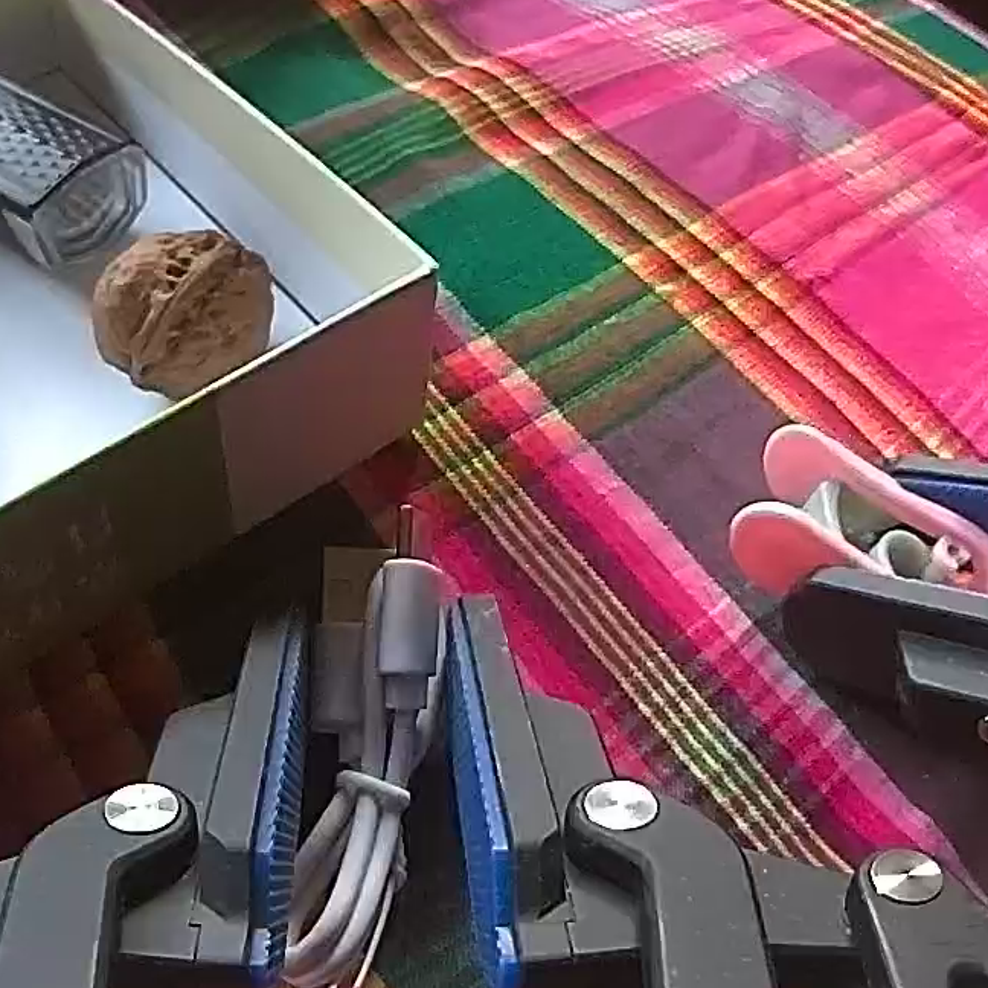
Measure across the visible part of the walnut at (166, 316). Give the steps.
True span ≈ 3.0 cm
Edges: (103, 356), (261, 258)
Span in the image = √((261 - 103)² + (356 - 258)²) = 186 px
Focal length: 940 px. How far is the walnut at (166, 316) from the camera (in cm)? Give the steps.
Distance from the camera = focal length × true span / span in the image = 940 × 3.0 / 186 = 15.2 cm
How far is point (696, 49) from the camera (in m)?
0.240
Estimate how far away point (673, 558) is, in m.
0.140
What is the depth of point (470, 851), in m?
0.083
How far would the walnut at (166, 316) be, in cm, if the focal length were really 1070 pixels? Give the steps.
Distance from the camera = focal length × true span / span in the image = 1070 × 3.0 / 186 = 17.3 cm
